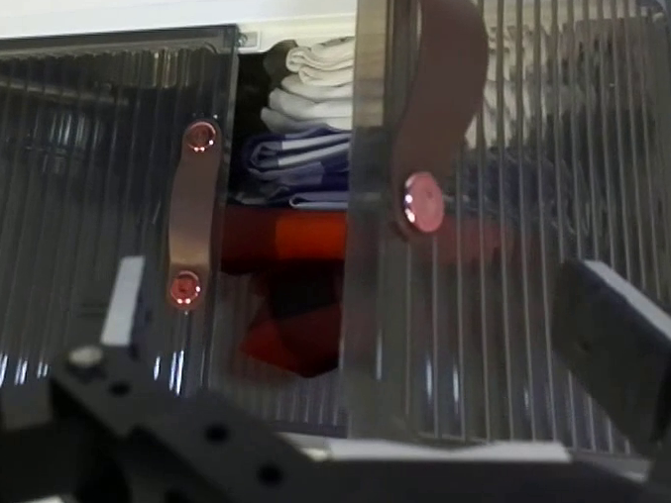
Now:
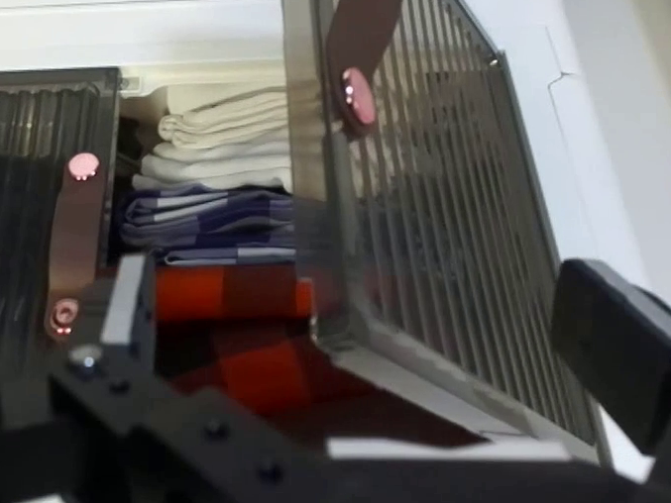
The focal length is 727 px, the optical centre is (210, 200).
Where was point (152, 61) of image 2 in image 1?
[270, 17]
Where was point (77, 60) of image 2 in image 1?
[198, 17]
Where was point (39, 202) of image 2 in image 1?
[162, 169]
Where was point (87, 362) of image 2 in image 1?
on the gripper
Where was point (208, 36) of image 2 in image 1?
out of view
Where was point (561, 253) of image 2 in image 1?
out of view
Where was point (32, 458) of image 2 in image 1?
on the gripper
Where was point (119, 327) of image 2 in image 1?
on the gripper
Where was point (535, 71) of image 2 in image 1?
out of view
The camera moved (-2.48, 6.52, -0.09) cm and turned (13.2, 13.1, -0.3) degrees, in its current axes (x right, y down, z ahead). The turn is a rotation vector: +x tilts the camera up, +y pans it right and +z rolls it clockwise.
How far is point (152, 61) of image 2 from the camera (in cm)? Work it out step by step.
Match in image 1: (270, 17)
Lens distortion: small
Corrected for the turn = (270, 17) rotated by (-13.2, -13.1, 0.3) degrees = (103, 188)
Shift in y = 188 - 61 = 127 px
Pixels from centre = 188 - 200 = -12 px
Depth = (focal length * move down - pixels from centre * move ahead) / shift = (727 * 6.52 - (-12) * (-0.09)) / 127 = (4740.04 - 1.08) / 127 = 4738.96 / 127 = 37.3 cm
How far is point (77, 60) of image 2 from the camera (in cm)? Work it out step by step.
Match in image 1: (198, 17)
Lens distortion: small
Corrected for the turn = (198, 17) rotated by (-13.2, -13.1, 0.3) degrees = (31, 186)
Shift in y = 186 - 60 = 126 px
Pixels from centre = 186 - 200 = -14 px
Depth = (focal length * move down - pixels from centre * move ahead) / shift = (727 * 6.52 - (-14) * (-0.09)) / 126 = (4740.04 - 1.26) / 126 = 4738.78 / 126 = 37.6 cm
